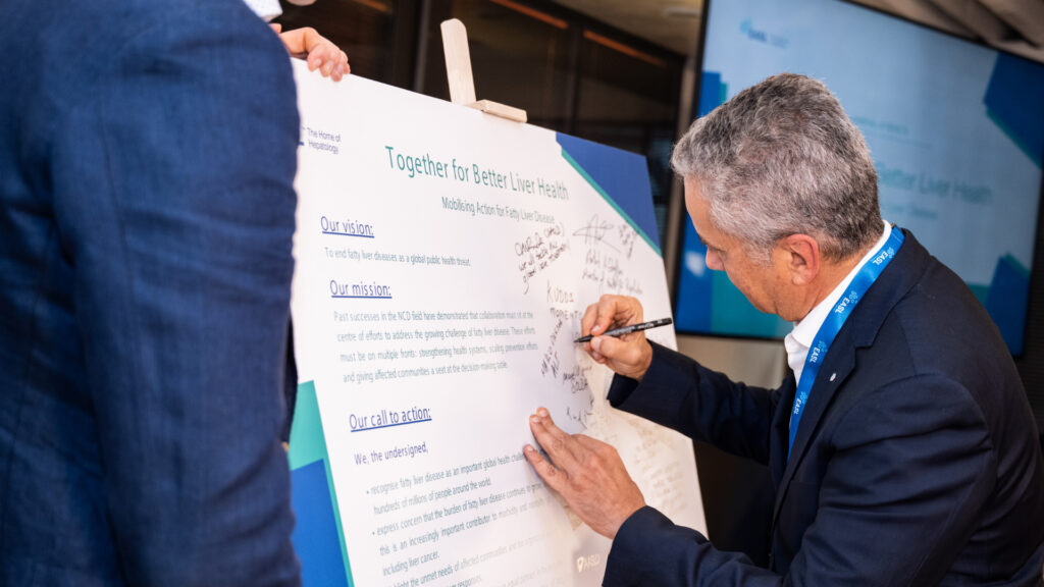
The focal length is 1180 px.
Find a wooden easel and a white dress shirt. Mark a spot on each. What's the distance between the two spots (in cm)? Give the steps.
Wooden easel: at (466, 75), depth: about 130.9 cm
White dress shirt: at (821, 315), depth: about 128.6 cm
Gap in the image plane: about 46.9 cm
Depth gap = 130.9 - 128.6 = 2.3 cm
Straight-line distance = sqrt(gap in the image plane^2 + depth gap^2) = sqrt(46.9^2 + 2.3^2) = 47.0 cm
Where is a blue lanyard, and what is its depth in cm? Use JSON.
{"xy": [839, 322], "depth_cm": 124.5}
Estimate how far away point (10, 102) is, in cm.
78.4
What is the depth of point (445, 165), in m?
1.227
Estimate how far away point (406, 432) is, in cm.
113.1
